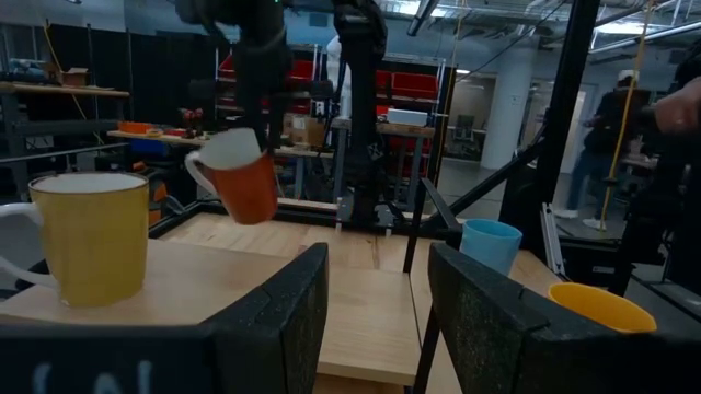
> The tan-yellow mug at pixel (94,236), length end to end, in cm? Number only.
13.7
